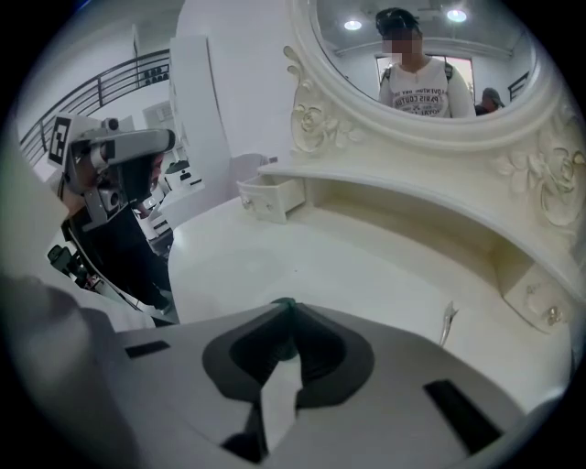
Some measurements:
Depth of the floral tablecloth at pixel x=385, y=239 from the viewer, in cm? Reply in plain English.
I can't spot any floral tablecloth.
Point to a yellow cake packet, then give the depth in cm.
This image doesn't seem to have a yellow cake packet in it.
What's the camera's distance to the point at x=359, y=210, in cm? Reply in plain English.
The camera is 27.4 centimetres from the point at x=359, y=210.
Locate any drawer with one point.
x=271, y=197
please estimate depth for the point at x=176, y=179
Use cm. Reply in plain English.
Maybe 162.3 centimetres.
